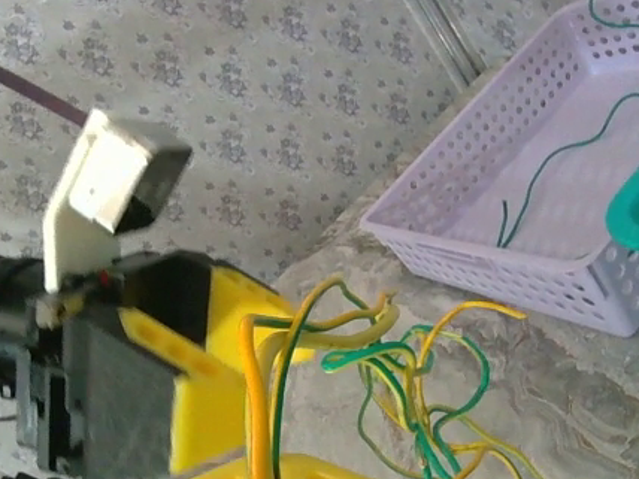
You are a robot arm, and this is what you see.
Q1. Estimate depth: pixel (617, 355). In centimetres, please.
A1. 39.1

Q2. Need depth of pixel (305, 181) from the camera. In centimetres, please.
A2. 84.1

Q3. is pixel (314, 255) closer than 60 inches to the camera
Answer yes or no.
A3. yes

